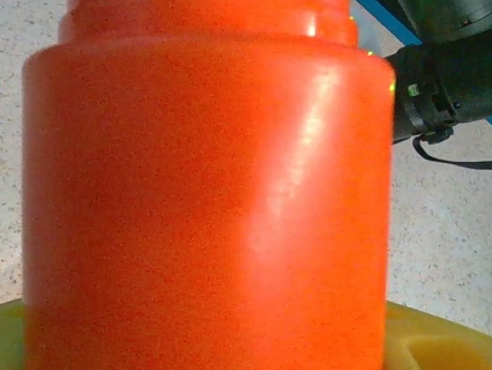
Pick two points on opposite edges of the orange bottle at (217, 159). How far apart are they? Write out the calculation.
Real size ≈ 4.5 cm
Endpoints: (23, 159), (390, 159)
Apparent size = 390 - 23 = 367 px
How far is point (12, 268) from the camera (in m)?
0.271
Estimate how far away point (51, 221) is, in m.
0.050
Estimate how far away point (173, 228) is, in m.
0.045
